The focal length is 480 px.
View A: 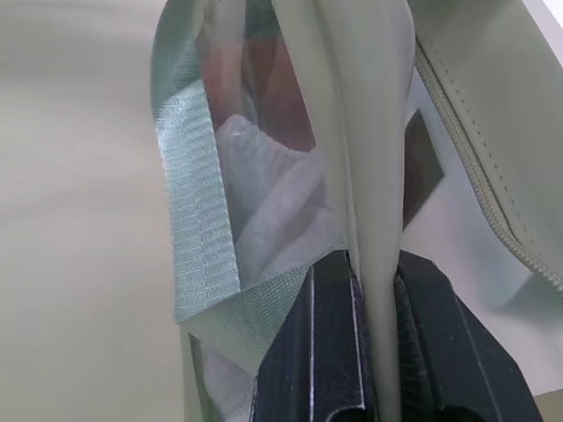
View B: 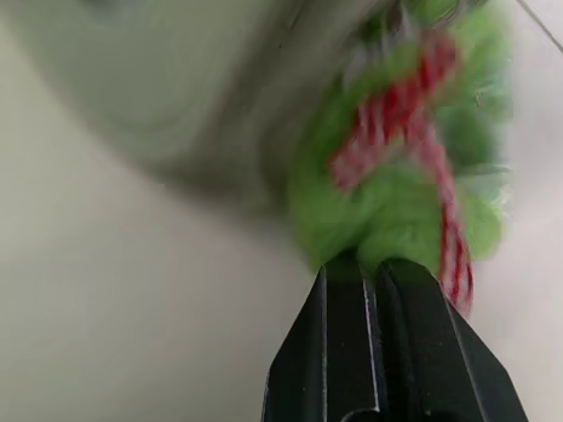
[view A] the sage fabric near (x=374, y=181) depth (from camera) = 8.2 centimeters
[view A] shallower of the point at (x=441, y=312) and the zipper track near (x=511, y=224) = the point at (x=441, y=312)
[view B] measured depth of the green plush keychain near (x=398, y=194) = 9.0 centimeters
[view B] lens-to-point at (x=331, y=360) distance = 6.2 centimeters
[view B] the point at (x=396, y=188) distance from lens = 9.0 centimeters
